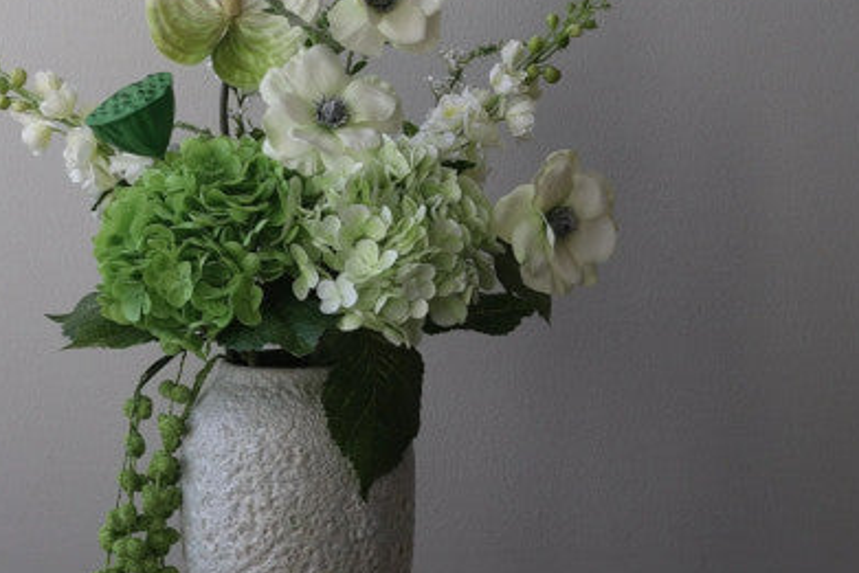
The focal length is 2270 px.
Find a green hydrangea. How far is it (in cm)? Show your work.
Pixel: (196, 240)
Opposite edges: (124, 321), (271, 161)
Size in the image = √((271 - 124)² + (321 - 161)²) = 217 px
Physical size ≈ 15.9 cm
Depth = focal length × physical size / size in the image = 2270 × 15.9 / 217 = 166.3 cm
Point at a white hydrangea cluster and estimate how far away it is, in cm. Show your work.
Pixel: (394, 242)
Opposite edges: (302, 229), (488, 253)
Size in the image = √((488 - 302)² + (253 - 229)²) = 188 px
Physical size ≈ 13.7 cm
Depth = focal length × physical size / size in the image = 2270 × 13.7 / 188 = 165.4 cm
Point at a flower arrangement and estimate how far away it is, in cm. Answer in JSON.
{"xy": [284, 260], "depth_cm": 166.5}
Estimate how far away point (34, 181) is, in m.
2.262
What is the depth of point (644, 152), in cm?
224.7
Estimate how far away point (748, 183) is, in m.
2.243
